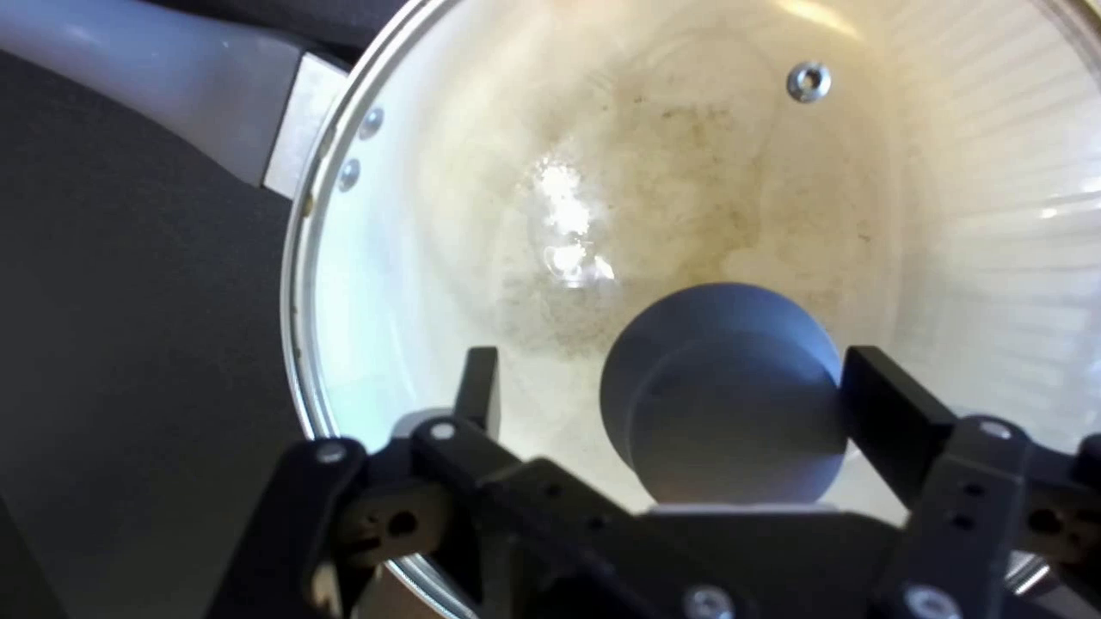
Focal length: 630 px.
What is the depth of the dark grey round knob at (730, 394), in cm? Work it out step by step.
Actual size ≈ 5.9 cm
Edges: (600, 394), (839, 394)
Size in the image = 839 − 600 = 239 px
Depth = focal length × actual size ÷ size in the image = 630 × 5.9 ÷ 239 = 15.6 cm
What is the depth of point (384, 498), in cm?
11.0
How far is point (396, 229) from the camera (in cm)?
23.8
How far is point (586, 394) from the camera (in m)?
0.286
